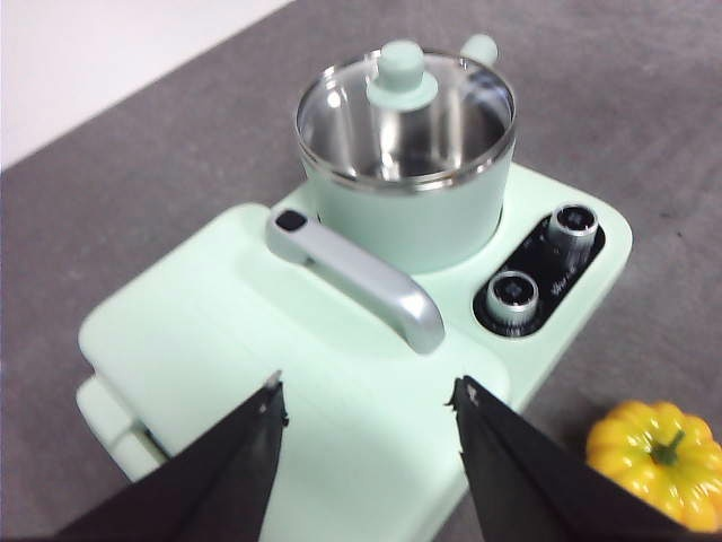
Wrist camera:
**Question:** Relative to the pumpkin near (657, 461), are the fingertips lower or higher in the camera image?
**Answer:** higher

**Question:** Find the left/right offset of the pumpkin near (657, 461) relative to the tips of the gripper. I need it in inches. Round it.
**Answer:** 6 in right

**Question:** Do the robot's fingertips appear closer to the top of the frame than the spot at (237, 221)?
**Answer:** no

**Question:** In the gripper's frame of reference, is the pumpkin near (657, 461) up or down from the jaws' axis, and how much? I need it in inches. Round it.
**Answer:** 5 in down

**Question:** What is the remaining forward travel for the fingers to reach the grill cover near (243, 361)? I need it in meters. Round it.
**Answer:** approx. 0.17 m

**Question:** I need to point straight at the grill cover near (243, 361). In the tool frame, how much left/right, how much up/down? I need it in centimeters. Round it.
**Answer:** 8 cm left; 9 cm down

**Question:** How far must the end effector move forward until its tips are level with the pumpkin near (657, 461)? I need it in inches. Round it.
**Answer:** approx. 5 in

